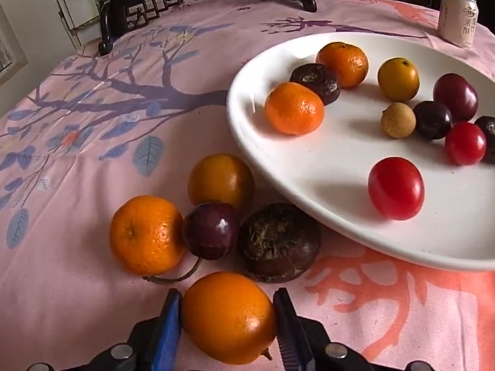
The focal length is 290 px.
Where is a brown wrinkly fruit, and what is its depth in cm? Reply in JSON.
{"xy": [279, 242], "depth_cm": 12.6}
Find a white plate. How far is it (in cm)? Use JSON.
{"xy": [470, 218], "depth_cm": 12.7}
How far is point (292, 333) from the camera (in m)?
0.088
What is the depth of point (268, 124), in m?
0.187
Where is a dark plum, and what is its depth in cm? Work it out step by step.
Position in the image: (212, 230)
Opposite edges: (208, 260), (213, 201)
Span in the image = sqrt((213 - 208)^2 + (260 - 201)^2) = 59 px
Physical span: about 2.6 cm
Depth = focal length * physical span / span in the image = 290 * 2.6 / 59 = 12.8 cm
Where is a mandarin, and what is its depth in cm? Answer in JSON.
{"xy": [147, 234], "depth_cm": 13.0}
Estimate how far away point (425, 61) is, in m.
0.203
